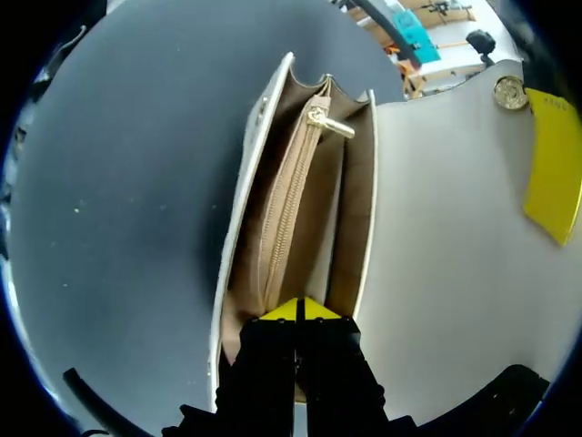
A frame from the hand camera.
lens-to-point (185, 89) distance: 5 in
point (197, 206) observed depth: 6 in
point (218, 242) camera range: 7 in
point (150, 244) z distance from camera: 5 in
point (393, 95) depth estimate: 15 in
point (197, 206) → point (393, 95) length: 21 in
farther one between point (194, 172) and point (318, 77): Point (318, 77)
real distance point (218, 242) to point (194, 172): 3 in
